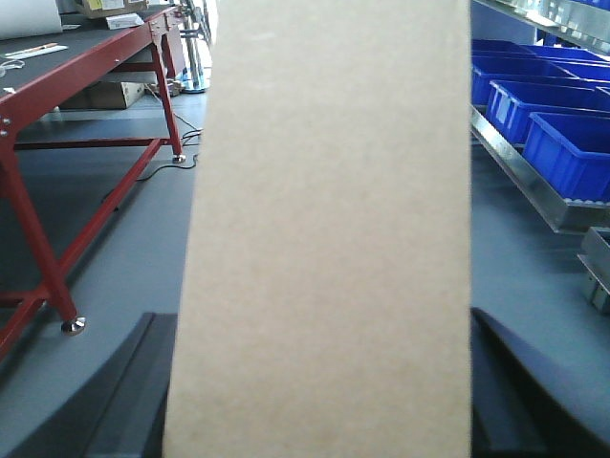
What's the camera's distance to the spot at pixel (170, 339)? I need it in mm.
94 millimeters
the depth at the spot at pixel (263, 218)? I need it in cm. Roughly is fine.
8 centimeters
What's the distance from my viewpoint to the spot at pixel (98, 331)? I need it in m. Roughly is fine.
1.53 meters
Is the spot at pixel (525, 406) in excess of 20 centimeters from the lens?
no
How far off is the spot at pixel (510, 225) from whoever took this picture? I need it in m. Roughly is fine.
2.10 meters
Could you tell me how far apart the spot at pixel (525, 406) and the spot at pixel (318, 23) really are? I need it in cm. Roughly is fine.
7 centimeters
